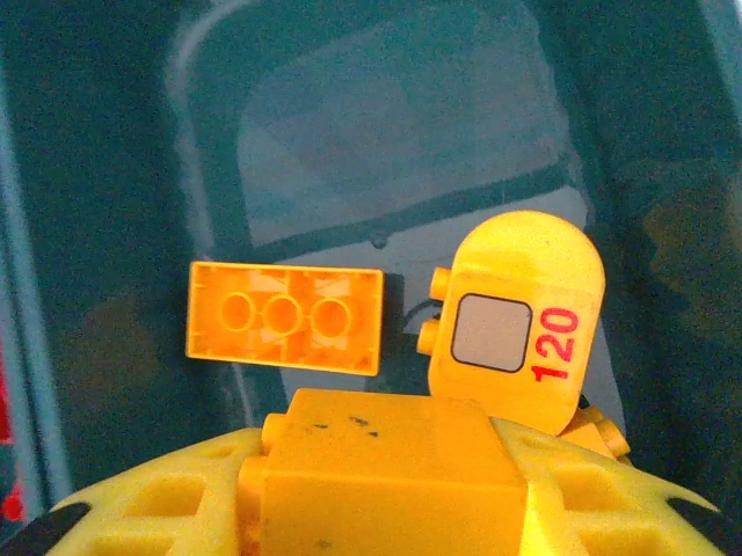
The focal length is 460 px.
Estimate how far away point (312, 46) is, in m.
0.167
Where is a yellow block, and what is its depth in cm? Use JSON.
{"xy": [388, 474], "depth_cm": 6.5}
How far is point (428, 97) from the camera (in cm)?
15.8
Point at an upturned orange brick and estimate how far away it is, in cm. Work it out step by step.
Pixel: (284, 316)
Endpoints: (282, 365), (287, 265)
Size in the image = √((287 − 282)² + (365 − 265)²) = 100 px
Physical size ≈ 3.1 cm
Depth = focal length × physical size / size in the image = 460 × 3.1 / 100 = 14.3 cm
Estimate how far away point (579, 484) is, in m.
0.070
